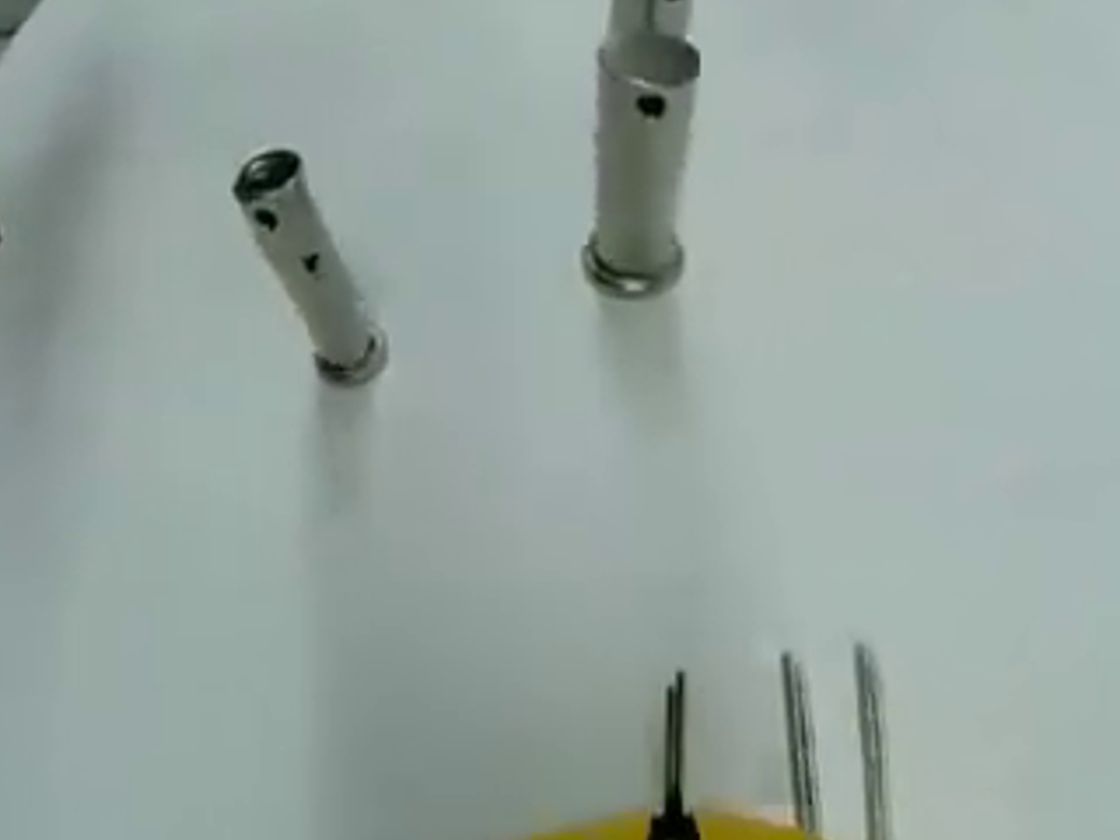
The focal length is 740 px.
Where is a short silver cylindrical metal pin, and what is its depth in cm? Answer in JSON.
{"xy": [645, 75], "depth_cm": 12.3}
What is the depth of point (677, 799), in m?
0.130
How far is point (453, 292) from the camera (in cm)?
17.8
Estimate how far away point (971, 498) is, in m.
0.166
